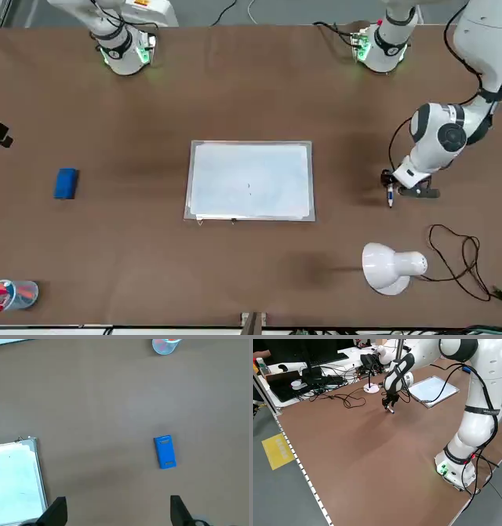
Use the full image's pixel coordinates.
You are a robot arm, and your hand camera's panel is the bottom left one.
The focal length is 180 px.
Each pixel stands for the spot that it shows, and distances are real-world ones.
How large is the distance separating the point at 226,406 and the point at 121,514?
1.743 ft

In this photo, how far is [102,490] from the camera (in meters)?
0.625

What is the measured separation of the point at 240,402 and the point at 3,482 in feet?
2.864

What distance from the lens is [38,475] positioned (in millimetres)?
615

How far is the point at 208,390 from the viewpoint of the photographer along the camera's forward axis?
60.0cm

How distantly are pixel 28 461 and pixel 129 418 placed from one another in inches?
15.05

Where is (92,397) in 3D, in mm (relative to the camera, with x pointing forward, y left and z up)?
(611, 109, 121)

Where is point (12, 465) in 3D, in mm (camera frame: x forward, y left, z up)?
(618, 389, -115)

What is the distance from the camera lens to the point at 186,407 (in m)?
0.604

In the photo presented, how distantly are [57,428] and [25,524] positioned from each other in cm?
55.2

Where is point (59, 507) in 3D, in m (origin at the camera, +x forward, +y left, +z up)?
(0.125, 0.046, -0.053)

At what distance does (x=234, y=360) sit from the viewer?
593mm

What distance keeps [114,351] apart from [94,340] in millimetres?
74

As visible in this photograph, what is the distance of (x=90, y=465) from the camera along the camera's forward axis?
62.2 centimetres

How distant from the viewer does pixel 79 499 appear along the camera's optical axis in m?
0.628

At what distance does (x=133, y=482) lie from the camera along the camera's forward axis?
0.621 metres

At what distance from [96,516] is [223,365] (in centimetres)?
69.2

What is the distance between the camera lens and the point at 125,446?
2.021ft
